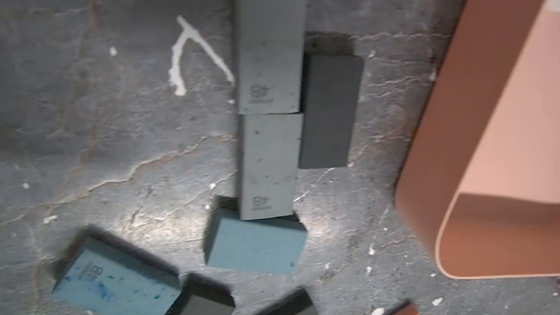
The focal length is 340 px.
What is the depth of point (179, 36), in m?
0.120
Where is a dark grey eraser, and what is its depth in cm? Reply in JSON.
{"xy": [334, 73], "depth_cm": 13.5}
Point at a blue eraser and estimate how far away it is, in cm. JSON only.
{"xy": [107, 283], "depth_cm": 13.9}
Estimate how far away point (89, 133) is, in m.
0.123
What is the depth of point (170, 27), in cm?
11.8
